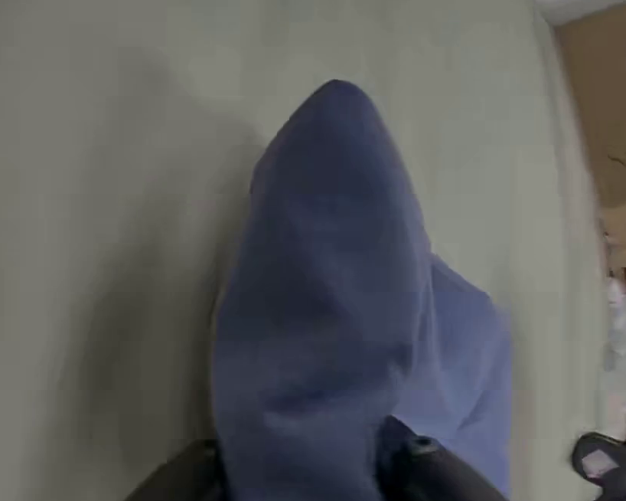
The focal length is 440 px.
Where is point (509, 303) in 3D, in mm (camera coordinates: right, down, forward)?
(156, 43, 323)

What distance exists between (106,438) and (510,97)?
0.49 metres

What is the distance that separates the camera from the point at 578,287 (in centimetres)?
54.2

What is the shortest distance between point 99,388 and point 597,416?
0.75 meters

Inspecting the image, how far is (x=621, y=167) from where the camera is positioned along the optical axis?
858 millimetres

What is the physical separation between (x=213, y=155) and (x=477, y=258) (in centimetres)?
20.9

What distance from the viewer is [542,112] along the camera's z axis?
0.57 meters

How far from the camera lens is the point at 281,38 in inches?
7.08

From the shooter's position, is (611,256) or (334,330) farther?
(611,256)

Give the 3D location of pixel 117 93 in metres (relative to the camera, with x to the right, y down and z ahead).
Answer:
(-0.061, -0.049, 0.121)

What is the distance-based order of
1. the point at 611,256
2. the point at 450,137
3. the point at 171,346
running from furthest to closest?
1. the point at 611,256
2. the point at 450,137
3. the point at 171,346

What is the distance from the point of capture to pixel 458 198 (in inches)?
11.18

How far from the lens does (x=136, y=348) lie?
11.6cm

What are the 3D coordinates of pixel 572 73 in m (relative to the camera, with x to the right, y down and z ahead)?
(0.716, -0.485, 0.998)

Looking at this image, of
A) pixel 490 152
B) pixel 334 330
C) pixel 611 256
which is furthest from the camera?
pixel 611 256

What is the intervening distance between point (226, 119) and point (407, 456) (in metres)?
0.12

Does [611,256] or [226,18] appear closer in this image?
[226,18]

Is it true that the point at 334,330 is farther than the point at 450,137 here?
No

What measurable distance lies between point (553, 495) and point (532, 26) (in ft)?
2.69

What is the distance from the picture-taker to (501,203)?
0.34 m

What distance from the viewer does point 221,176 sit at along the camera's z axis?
0.15 meters

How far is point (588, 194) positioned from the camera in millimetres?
799

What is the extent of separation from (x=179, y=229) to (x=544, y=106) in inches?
25.51
